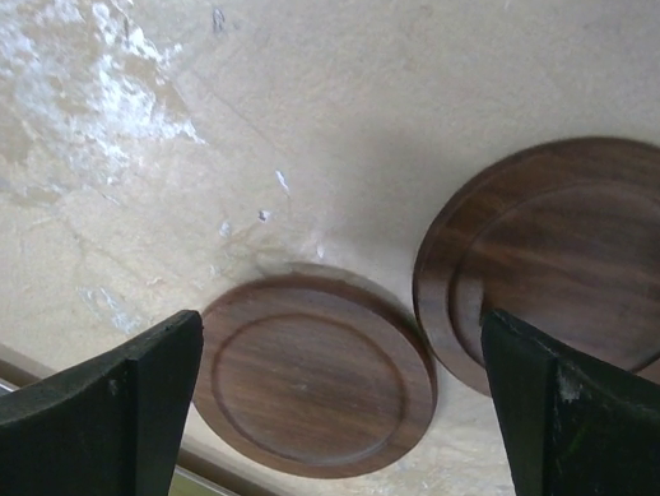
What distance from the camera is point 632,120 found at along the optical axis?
0.124 m

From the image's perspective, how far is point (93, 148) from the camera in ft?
0.499

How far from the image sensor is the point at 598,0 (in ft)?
0.373

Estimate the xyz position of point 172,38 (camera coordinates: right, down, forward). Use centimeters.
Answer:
(-4.1, -5.5, 13.4)

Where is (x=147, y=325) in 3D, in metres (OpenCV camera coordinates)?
(-0.066, 0.028, 0.181)

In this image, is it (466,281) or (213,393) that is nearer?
(466,281)

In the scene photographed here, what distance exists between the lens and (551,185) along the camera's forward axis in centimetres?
13.0

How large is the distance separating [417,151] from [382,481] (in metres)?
0.136

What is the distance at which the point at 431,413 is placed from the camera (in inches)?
6.76

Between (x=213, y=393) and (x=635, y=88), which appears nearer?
(x=635, y=88)

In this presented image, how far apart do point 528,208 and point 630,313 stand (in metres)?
0.046

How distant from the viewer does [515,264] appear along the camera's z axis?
14.2 cm

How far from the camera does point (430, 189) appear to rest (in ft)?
0.461

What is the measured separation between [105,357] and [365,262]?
0.078 metres

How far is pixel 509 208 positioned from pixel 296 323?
0.075m

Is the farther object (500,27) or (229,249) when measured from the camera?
(229,249)

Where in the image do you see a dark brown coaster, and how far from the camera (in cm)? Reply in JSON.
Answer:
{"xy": [311, 374], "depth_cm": 17.3}

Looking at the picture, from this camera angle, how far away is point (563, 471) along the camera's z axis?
9.2 cm
